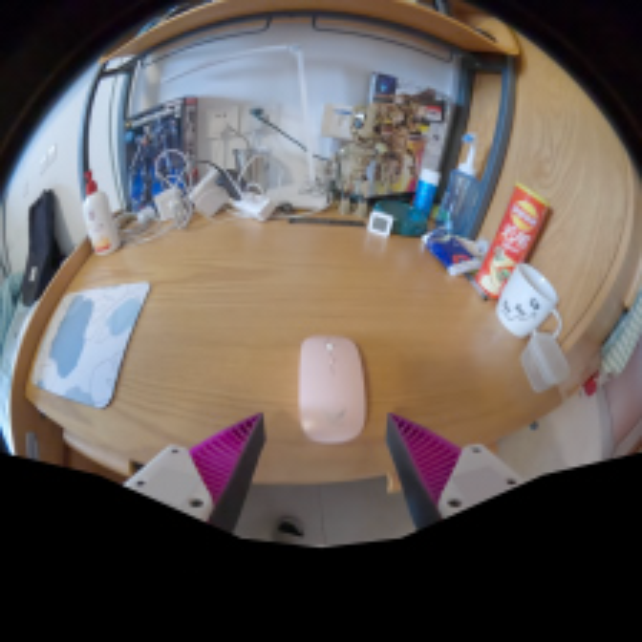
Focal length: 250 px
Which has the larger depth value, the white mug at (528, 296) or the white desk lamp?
The white desk lamp
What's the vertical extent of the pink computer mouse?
Approximately 0.8 inches
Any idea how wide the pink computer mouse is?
Approximately 2.3 inches
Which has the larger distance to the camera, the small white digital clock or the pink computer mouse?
The small white digital clock
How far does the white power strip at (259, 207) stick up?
Approximately 1.8 inches
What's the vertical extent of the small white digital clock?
Approximately 1.4 inches
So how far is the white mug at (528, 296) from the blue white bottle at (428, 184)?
Approximately 14.1 inches
